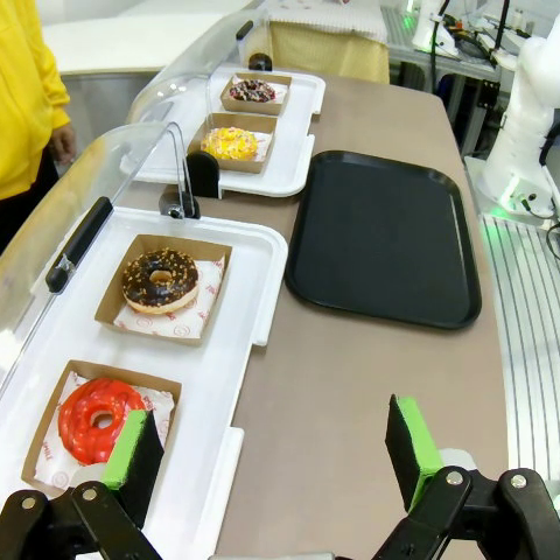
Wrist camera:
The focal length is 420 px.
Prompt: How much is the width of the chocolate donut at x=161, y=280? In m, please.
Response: I'd put it at 0.092 metres.

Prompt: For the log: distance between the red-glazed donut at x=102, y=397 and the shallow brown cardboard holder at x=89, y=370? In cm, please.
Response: 4.7 centimetres or so.

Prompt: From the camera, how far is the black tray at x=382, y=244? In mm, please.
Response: Roughly 580 millimetres from the viewpoint.

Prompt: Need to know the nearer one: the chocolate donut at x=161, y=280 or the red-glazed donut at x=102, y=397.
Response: Going with the red-glazed donut.

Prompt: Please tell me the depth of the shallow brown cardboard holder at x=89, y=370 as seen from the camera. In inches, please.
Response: It's roughly 16.9 inches from the lens.

